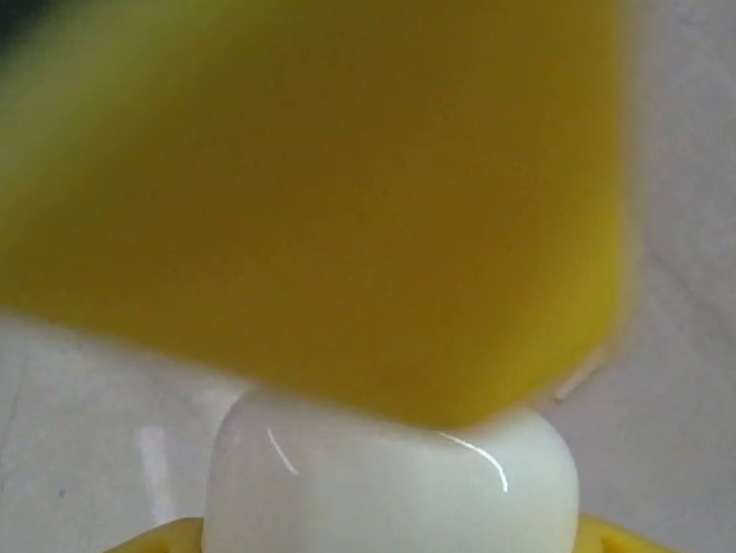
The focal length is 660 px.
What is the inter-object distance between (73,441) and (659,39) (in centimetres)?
36.0

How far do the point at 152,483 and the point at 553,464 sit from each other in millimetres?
265

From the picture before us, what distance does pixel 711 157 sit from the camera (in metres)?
0.322

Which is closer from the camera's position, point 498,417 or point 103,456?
point 498,417

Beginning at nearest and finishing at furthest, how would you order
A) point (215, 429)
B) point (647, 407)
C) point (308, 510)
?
point (308, 510), point (647, 407), point (215, 429)

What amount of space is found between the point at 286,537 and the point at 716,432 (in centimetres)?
26.1

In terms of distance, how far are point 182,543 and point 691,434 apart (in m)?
0.255

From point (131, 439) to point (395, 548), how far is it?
0.884 feet

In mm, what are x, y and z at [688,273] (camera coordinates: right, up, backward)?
(147, 1, -302)

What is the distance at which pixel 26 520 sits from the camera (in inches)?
11.83

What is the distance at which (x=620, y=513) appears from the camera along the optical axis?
268 mm

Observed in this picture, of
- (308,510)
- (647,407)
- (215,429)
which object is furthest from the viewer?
(215,429)

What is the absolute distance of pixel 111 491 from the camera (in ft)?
0.984

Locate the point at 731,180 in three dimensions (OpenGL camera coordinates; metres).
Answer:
(0.174, 0.046, -0.316)

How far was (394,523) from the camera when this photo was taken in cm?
6.9

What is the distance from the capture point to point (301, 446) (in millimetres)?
72

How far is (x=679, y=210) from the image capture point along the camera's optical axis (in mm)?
314

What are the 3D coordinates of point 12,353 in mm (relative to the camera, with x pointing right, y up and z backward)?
(-181, -39, -333)

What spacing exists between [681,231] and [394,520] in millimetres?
285

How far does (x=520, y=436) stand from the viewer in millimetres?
75

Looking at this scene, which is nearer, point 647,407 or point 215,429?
point 647,407

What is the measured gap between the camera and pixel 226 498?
2.94 inches
